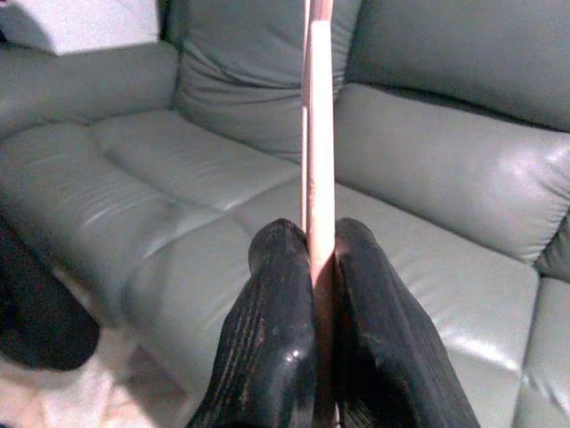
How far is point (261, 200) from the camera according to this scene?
759mm

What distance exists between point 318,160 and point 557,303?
0.727 meters

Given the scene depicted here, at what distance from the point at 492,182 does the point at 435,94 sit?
231 millimetres

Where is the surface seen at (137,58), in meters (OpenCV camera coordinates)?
(-0.406, -0.415, 0.981)

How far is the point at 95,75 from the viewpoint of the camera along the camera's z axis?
896 millimetres

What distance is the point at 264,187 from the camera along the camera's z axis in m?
0.792

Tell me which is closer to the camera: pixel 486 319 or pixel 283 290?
pixel 283 290

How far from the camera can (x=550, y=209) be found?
0.685 meters

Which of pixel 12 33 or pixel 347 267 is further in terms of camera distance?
pixel 12 33

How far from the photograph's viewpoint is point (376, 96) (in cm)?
83.3

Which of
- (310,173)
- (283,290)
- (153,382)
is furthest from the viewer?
(153,382)

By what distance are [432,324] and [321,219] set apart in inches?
1.21

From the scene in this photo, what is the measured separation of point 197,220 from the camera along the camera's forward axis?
2.178 ft

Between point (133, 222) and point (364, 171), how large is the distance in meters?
0.497

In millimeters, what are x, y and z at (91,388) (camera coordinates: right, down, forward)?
(-436, 402, 802)

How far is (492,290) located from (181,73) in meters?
0.916

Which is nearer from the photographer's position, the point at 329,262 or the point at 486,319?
the point at 329,262

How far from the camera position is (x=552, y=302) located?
0.620 meters

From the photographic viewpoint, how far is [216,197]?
0.737 metres

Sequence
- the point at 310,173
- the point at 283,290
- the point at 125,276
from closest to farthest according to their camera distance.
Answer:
the point at 283,290 → the point at 310,173 → the point at 125,276

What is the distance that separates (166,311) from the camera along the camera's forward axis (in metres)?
0.526

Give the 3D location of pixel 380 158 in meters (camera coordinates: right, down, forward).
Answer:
(0.214, -0.115, 0.803)

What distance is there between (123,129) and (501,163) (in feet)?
2.841
